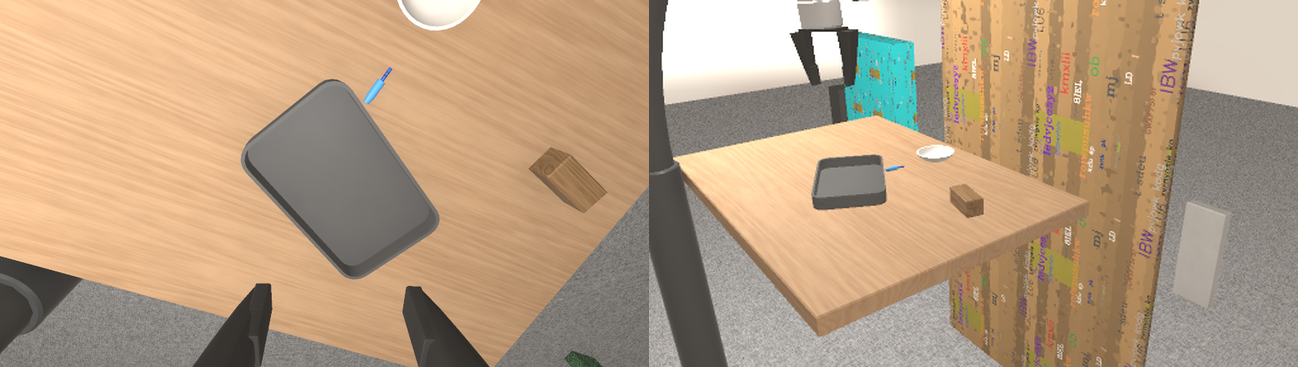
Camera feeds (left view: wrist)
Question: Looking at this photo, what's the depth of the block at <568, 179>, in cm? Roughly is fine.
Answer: 33 cm

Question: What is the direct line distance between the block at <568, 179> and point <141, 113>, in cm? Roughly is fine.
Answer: 42 cm

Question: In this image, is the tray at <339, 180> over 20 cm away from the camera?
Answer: Yes

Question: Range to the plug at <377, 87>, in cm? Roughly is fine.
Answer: 30 cm

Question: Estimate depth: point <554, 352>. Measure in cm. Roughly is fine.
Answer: 167 cm

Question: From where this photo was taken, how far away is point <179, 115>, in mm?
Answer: 305 mm

